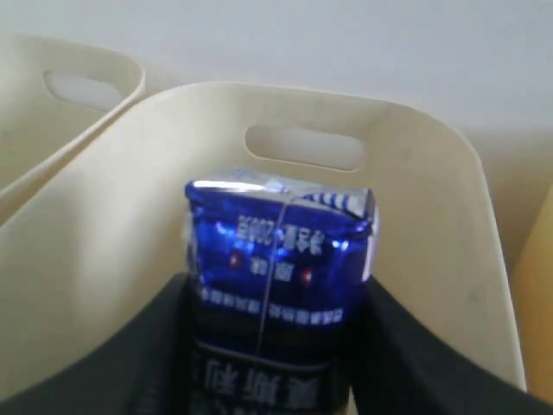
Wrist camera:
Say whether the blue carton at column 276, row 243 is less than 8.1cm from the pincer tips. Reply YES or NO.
YES
